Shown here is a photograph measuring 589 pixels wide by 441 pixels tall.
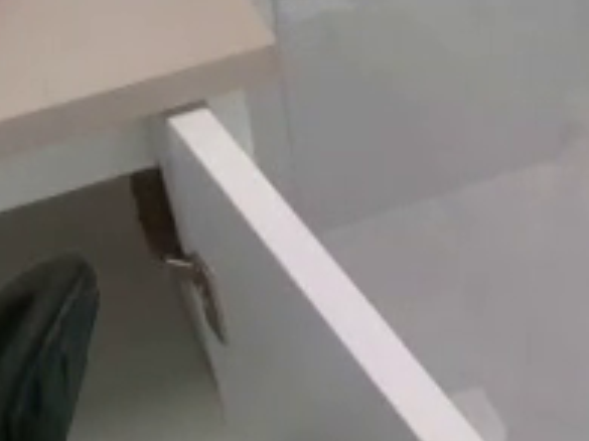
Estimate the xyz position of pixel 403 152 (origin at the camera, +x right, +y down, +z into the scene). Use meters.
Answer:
(0.141, -0.086, 1.287)

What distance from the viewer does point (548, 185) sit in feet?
4.27

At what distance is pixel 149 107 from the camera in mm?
384

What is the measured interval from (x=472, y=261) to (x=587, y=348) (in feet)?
0.61

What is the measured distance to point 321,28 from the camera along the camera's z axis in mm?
1098

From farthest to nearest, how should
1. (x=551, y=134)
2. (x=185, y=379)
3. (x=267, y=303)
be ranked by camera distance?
(x=551, y=134) > (x=185, y=379) > (x=267, y=303)

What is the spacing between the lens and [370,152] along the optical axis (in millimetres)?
1264

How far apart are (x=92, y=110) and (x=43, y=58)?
0.102ft

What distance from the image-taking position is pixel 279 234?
0.36m

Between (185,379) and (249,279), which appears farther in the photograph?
(185,379)

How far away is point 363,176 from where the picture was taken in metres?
1.29

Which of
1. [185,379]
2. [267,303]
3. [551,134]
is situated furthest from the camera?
[551,134]

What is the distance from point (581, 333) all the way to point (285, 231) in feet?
2.89

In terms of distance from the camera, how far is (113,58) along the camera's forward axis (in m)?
0.39

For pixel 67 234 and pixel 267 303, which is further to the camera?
pixel 67 234

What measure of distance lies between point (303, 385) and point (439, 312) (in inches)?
32.22

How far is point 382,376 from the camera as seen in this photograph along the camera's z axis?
0.31m

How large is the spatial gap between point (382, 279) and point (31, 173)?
86.8cm

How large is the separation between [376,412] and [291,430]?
0.427 ft

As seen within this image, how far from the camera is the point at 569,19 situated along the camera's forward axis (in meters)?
1.24

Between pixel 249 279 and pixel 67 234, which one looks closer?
pixel 249 279

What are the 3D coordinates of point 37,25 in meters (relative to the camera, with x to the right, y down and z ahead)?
(-0.099, -0.074, 0.405)

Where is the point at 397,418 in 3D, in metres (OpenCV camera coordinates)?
(0.032, 0.063, 0.307)
